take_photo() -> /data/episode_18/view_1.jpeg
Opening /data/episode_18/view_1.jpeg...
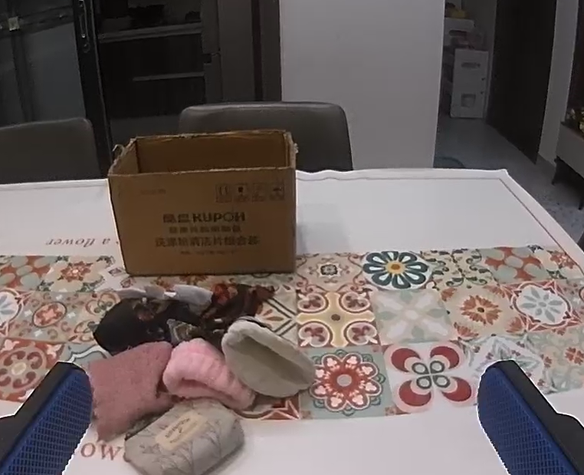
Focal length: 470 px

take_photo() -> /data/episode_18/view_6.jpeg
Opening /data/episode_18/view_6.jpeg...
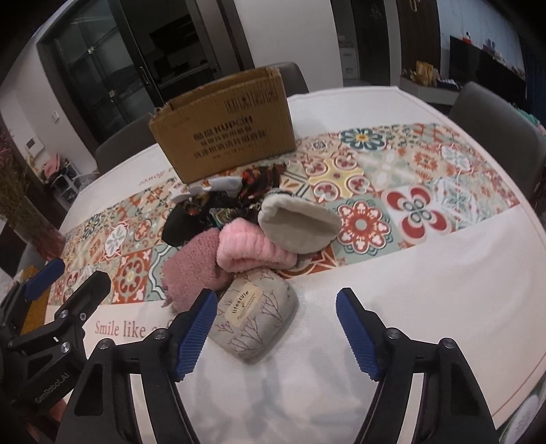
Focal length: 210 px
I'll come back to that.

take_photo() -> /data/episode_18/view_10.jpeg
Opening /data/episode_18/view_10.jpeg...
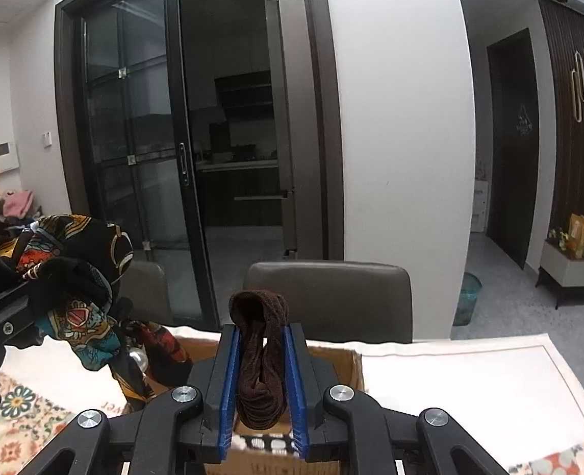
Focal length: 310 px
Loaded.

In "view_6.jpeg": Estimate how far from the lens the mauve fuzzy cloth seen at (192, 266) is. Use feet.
0.7
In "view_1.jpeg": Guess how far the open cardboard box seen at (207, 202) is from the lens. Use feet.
1.8
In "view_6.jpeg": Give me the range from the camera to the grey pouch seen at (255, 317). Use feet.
0.6
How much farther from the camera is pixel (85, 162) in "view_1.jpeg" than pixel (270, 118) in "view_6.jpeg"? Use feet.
2.1
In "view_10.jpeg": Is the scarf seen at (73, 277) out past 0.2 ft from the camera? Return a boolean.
True
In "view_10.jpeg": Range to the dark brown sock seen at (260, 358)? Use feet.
0.4
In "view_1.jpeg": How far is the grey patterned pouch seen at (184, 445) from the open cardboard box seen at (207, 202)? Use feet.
1.0
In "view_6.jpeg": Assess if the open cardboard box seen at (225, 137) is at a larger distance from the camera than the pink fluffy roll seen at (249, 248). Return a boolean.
True
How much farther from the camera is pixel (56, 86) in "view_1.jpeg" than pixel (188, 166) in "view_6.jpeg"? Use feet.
4.5
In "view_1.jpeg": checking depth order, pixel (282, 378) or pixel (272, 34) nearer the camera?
pixel (282, 378)
